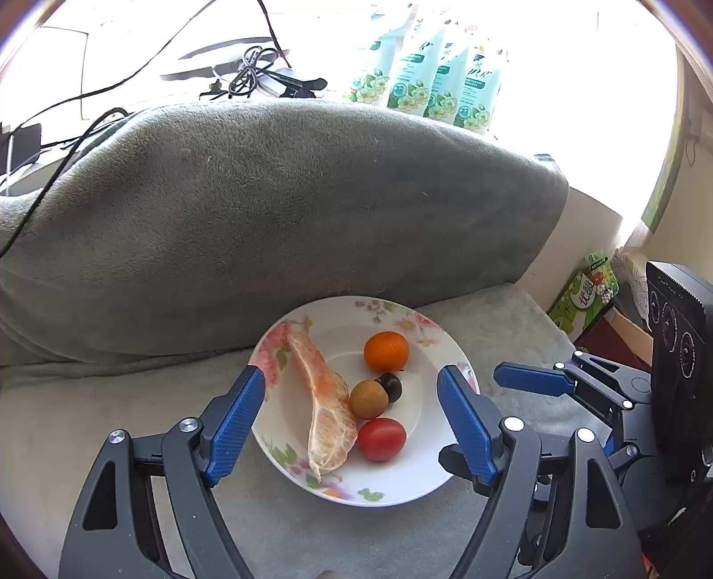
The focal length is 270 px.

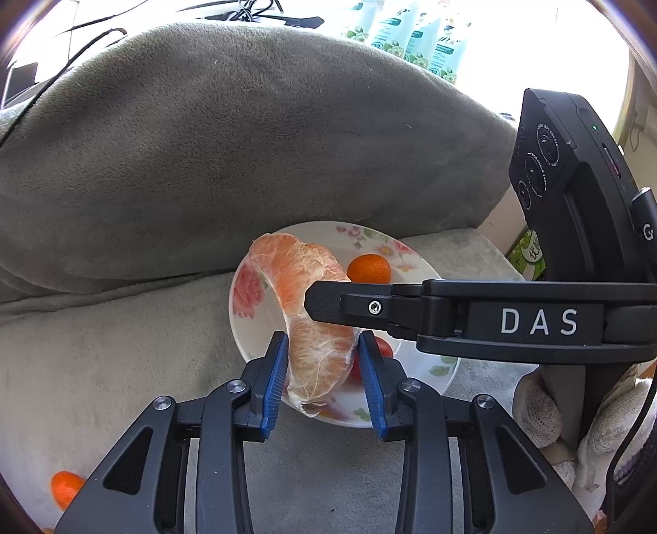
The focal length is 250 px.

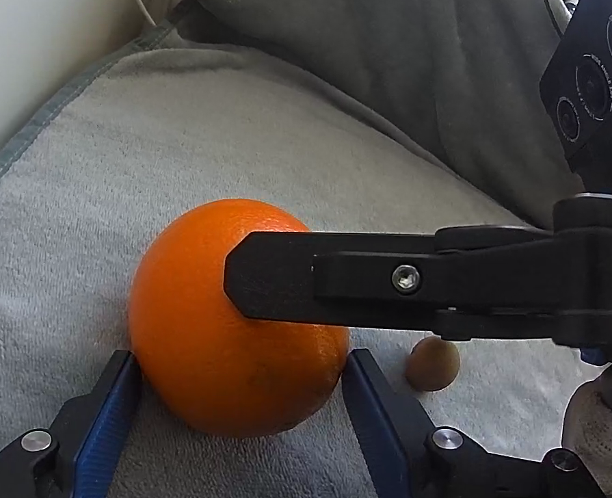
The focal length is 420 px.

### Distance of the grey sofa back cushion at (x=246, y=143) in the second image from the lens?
Roughly 13.0 cm from the viewpoint.

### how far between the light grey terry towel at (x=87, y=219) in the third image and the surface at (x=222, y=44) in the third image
Roughly 20.0 cm.

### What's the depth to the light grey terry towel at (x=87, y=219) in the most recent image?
Roughly 14.7 cm from the viewpoint.

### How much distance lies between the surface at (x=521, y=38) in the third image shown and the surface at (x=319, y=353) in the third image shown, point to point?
That's roughly 29.5 cm.

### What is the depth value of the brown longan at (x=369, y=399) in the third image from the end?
About 17.3 cm from the camera.

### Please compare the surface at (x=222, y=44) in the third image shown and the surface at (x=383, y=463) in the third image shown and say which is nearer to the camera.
Should be the surface at (x=383, y=463) in the third image shown.

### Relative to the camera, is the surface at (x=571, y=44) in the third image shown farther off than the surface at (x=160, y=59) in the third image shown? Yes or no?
no

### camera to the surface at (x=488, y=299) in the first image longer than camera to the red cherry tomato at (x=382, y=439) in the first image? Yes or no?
yes

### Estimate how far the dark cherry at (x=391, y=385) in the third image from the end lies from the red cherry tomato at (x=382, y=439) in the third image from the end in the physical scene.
4.6 cm

